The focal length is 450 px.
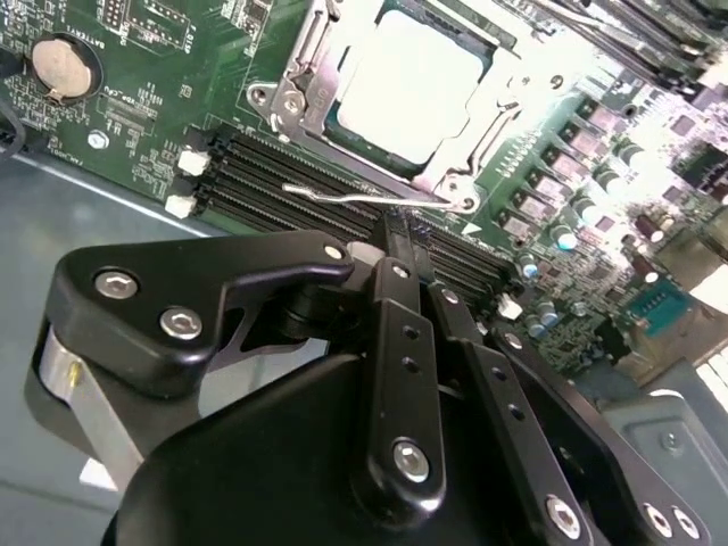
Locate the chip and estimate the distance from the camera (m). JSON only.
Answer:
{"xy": [411, 85], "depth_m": 0.158}

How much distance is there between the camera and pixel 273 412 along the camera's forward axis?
6.9 centimetres

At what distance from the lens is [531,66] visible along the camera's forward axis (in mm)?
158

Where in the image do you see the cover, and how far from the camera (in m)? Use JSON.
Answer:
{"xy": [298, 85], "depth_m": 0.163}

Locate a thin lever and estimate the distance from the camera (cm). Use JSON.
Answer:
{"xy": [365, 196], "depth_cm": 18.9}

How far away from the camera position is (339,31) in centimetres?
15.0

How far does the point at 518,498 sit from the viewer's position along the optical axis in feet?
0.213

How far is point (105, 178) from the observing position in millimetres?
191

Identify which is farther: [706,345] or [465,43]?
[706,345]

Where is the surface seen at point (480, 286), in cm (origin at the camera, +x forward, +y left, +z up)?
(21.2, -5.6, -0.7)

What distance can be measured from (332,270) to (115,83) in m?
0.127

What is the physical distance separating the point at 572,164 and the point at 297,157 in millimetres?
108

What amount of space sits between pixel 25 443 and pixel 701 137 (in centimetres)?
24.2

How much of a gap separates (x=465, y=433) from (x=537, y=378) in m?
0.033

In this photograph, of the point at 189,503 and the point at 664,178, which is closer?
the point at 189,503

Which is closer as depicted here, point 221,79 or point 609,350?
point 221,79

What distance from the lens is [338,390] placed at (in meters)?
0.078

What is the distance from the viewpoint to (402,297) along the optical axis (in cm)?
10.7

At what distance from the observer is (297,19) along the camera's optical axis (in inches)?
6.07

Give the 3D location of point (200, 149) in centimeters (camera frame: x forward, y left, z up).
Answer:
(16.5, 5.9, 4.4)
